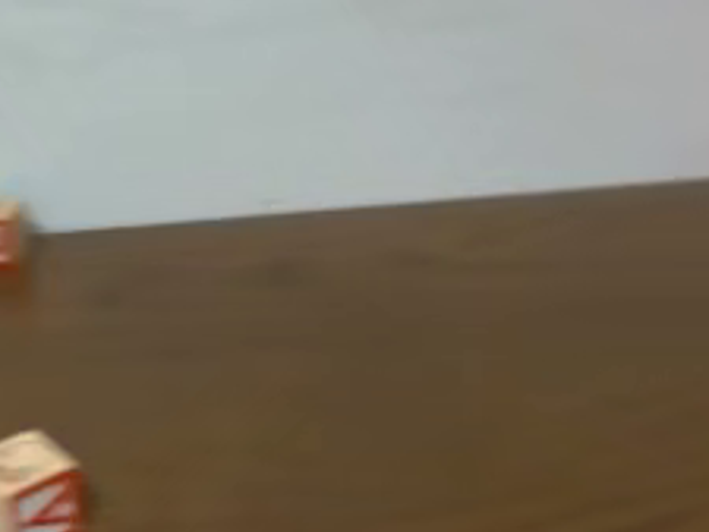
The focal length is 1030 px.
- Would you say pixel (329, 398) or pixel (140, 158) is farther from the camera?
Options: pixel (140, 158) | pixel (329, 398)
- pixel (140, 158)
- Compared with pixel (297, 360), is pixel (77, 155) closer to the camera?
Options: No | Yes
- No
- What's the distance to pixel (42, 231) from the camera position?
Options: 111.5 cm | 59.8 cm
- 59.8 cm
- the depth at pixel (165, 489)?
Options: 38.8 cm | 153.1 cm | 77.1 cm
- 38.8 cm
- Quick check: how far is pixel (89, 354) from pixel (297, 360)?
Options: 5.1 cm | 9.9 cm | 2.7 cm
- 9.9 cm
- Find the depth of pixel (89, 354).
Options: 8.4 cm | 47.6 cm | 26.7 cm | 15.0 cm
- 47.6 cm
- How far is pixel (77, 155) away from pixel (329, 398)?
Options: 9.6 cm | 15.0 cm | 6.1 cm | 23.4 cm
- 23.4 cm
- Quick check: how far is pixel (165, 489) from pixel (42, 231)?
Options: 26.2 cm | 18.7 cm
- 26.2 cm
